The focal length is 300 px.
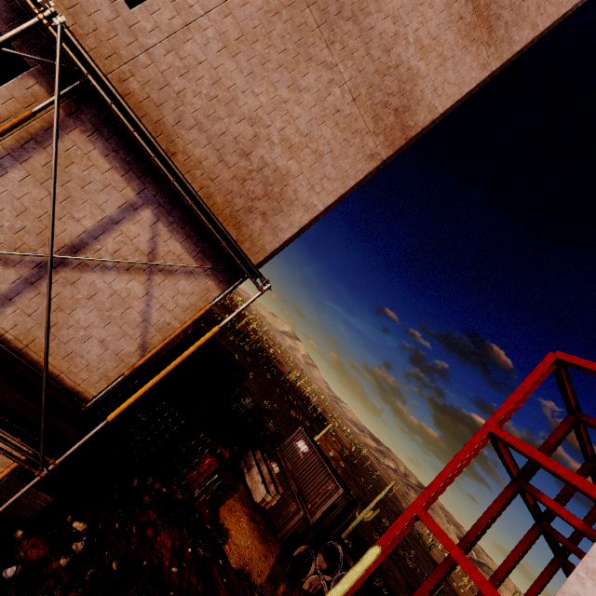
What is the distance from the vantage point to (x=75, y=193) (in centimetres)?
506

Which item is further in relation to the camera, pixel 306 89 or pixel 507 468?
pixel 507 468

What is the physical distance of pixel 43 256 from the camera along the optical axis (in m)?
4.92

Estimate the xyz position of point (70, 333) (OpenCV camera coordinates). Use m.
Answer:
(-4.15, 0.65, 5.43)

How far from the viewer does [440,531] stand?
9594 millimetres

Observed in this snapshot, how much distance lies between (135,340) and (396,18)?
8747 millimetres

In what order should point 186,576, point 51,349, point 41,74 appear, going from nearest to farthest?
1. point 41,74
2. point 51,349
3. point 186,576

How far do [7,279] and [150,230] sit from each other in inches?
92.9

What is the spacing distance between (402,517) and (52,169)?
13.3m

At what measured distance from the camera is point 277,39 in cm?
571

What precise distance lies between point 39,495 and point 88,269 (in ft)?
21.3

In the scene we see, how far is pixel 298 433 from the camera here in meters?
22.8

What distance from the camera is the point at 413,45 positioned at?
674 centimetres

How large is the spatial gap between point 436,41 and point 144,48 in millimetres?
6351

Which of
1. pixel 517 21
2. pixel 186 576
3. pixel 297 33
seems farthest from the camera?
pixel 186 576

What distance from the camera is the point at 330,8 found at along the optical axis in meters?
5.95

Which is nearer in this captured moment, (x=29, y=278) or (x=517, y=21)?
(x=29, y=278)

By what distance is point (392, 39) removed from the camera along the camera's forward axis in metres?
6.54

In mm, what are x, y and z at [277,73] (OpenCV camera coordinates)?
(-392, -4401, 5832)

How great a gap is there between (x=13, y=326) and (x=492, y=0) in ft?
41.0

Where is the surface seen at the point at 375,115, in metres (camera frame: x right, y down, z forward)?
(1.76, -4.14, 6.74)

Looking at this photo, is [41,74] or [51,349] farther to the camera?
[51,349]

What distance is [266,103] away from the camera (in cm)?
587
